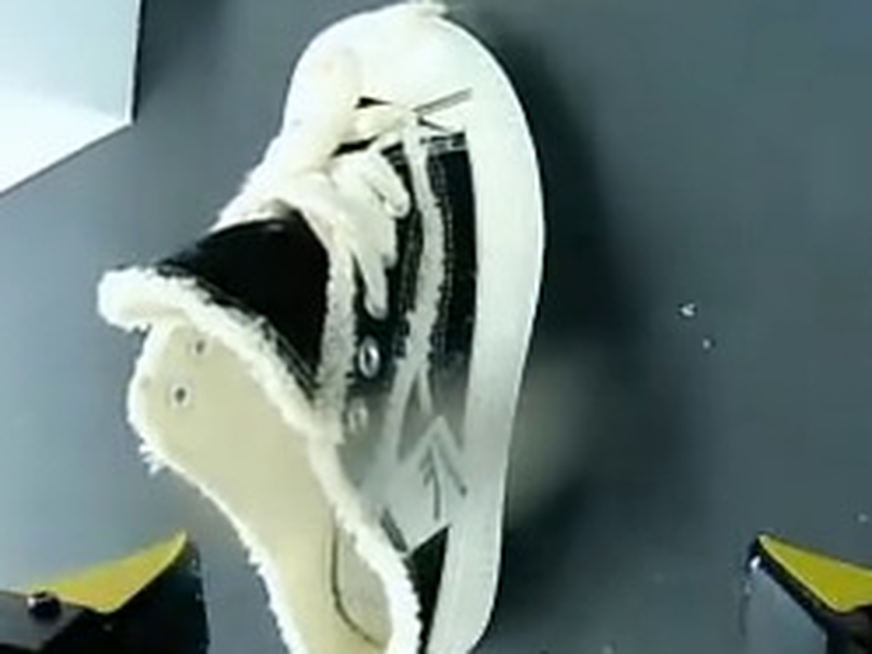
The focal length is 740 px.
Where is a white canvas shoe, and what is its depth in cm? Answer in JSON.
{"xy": [351, 340], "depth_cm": 19.4}
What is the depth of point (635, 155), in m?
0.259
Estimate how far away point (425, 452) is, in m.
0.226
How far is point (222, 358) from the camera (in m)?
0.242
